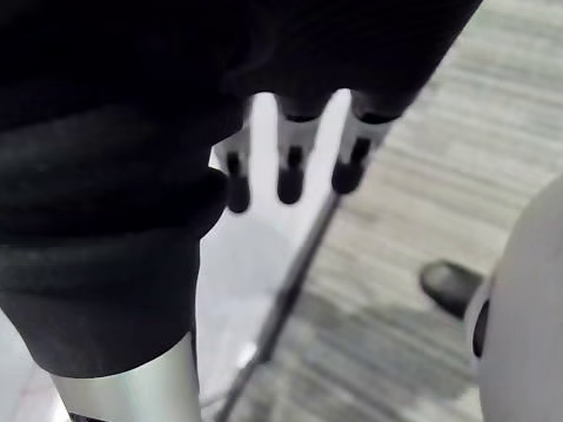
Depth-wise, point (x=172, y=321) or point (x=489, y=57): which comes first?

Point (x=172, y=321).

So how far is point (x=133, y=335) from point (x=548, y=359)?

~17.4 cm.

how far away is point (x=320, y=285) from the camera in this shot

~63.2 cm.

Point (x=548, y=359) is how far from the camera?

~15.5 cm.

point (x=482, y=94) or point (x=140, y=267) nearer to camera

Point (x=140, y=267).

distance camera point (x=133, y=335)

~6.9 cm.

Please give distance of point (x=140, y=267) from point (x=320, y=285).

~59.1 cm.

